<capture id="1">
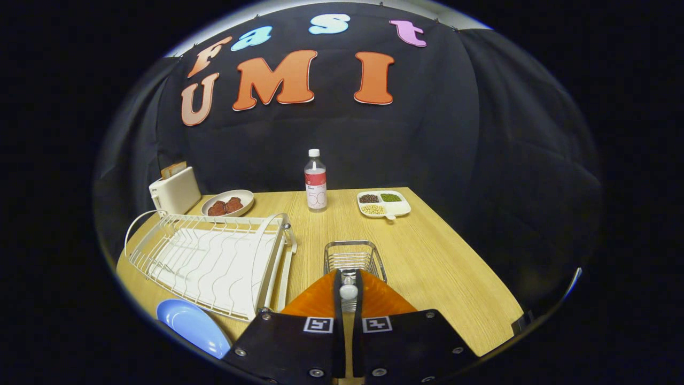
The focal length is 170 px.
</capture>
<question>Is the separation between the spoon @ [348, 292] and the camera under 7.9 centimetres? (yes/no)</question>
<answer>no</answer>
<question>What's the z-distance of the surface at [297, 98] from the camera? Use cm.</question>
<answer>Roughly 51.6 centimetres from the viewpoint.</answer>
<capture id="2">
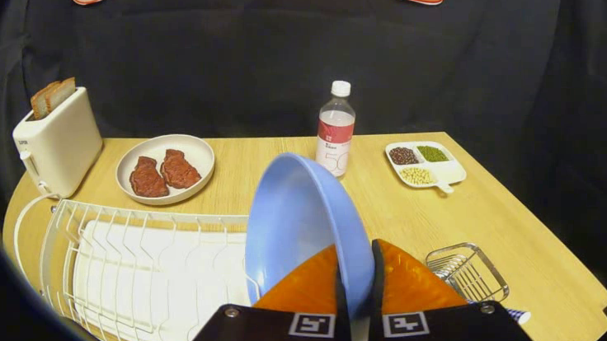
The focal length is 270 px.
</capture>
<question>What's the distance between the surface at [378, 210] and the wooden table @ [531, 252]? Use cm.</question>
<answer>That's roughly 27.3 centimetres.</answer>
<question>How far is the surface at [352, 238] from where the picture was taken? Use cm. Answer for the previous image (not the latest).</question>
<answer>37.2 centimetres, roughly.</answer>
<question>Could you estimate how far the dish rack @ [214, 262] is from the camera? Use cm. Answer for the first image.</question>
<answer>Roughly 25.5 centimetres.</answer>
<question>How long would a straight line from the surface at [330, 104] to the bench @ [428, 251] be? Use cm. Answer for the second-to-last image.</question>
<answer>~61.0 centimetres</answer>
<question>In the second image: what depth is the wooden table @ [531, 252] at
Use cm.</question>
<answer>That's 29.6 centimetres.</answer>
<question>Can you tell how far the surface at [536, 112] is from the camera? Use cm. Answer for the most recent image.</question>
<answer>Looks like 60.5 centimetres.</answer>
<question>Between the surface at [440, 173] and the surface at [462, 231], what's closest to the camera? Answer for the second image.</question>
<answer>The surface at [462, 231], it seems.</answer>
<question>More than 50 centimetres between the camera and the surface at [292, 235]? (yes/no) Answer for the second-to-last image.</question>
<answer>no</answer>
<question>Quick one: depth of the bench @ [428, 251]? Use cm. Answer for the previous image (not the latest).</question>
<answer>The bench @ [428, 251] sits about 32.3 centimetres away.</answer>
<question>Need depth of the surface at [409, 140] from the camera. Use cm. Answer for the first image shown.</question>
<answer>That's 63.3 centimetres.</answer>
